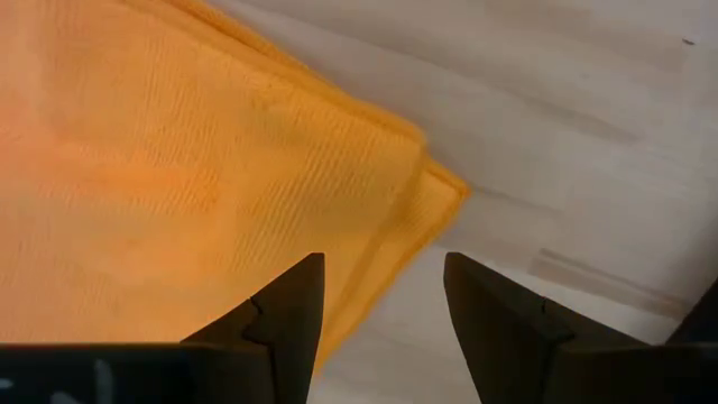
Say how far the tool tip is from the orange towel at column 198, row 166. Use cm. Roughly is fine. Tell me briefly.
My estimate: 9 centimetres.

